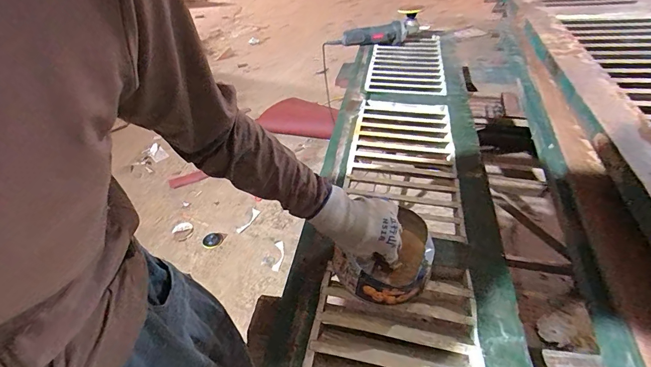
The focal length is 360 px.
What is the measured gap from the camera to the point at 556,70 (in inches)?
28.19

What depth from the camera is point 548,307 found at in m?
1.32

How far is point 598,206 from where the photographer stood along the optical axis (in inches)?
25.09

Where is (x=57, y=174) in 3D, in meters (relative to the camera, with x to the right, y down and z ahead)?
(-0.151, -0.005, 0.196)

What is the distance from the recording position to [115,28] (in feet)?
0.68

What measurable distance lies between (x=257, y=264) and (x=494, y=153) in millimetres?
1395

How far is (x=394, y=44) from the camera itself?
1275mm

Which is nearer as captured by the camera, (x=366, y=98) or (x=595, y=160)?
(x=595, y=160)

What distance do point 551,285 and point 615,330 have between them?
0.95m

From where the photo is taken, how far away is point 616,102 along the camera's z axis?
23.20 inches

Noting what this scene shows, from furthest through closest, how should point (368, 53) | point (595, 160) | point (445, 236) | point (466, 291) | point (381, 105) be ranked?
1. point (368, 53)
2. point (381, 105)
3. point (595, 160)
4. point (445, 236)
5. point (466, 291)

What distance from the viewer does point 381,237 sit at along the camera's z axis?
485mm

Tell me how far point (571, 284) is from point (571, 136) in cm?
75.7

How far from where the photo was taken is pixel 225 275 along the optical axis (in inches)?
57.61

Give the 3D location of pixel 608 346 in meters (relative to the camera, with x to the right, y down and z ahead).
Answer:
(0.368, 0.212, 0.500)

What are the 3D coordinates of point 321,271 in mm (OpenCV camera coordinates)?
(-7, 139, 580)

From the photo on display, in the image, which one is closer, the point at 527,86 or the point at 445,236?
the point at 445,236

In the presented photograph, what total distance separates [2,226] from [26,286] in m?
0.05

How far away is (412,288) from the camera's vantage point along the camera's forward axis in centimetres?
51.0

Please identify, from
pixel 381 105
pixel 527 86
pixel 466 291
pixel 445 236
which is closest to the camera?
pixel 466 291

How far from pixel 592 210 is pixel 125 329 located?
2.391 feet

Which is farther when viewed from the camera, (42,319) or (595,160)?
(595,160)

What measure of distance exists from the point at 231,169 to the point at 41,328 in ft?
0.77
